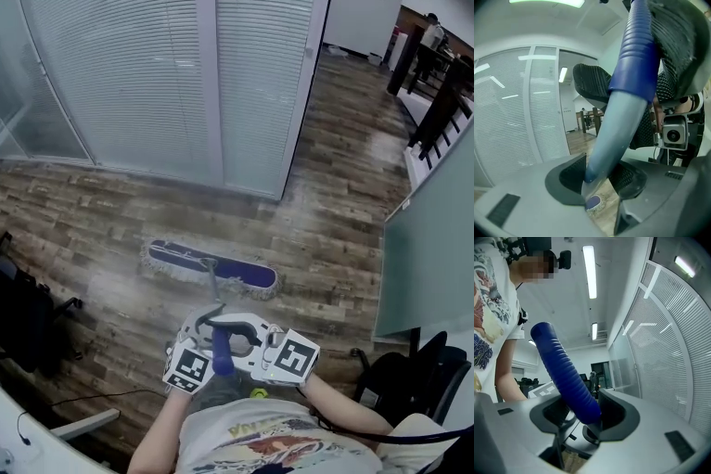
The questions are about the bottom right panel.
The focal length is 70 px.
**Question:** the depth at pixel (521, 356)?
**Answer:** 309.2 centimetres

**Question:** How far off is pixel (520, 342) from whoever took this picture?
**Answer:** 306.0 centimetres

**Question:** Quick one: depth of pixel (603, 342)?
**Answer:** 466.5 centimetres

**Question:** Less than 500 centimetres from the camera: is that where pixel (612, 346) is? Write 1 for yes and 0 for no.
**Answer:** 1

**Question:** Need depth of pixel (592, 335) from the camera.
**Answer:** 336.7 centimetres

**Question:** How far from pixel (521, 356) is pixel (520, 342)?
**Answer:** 87.8 centimetres

